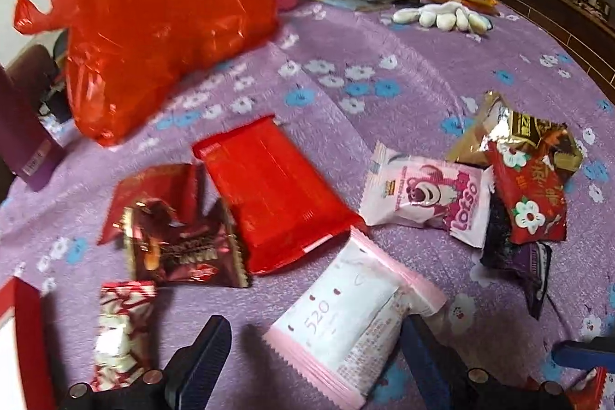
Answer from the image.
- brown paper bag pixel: Not in the image.
- pink-and-white packet position in the image: column 352, row 324
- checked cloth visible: No.
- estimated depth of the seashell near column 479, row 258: Not in frame.
- plain red packet pixel: column 274, row 200
- translucent red-orange bag pixel: column 154, row 29
